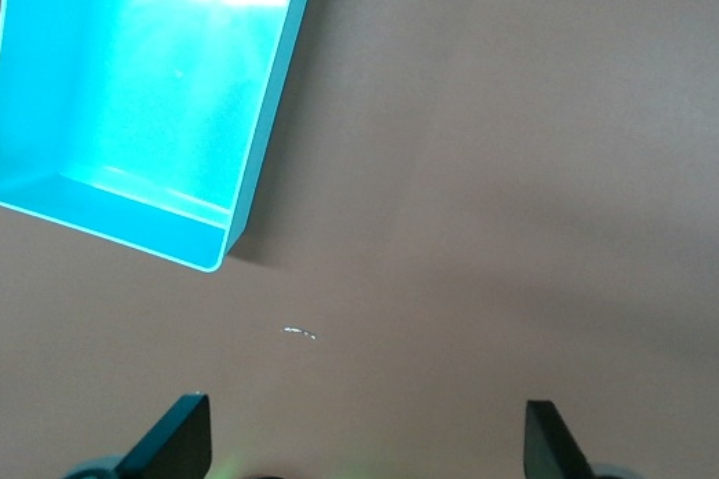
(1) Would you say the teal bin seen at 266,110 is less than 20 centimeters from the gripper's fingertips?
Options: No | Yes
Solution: No
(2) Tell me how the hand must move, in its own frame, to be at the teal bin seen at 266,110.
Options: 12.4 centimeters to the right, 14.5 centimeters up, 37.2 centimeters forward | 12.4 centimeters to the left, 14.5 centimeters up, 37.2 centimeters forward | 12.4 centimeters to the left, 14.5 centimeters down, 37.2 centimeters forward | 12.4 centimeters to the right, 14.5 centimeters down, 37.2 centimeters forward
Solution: 12.4 centimeters to the left, 14.5 centimeters up, 37.2 centimeters forward
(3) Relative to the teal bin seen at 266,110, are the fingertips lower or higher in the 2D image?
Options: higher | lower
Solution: lower
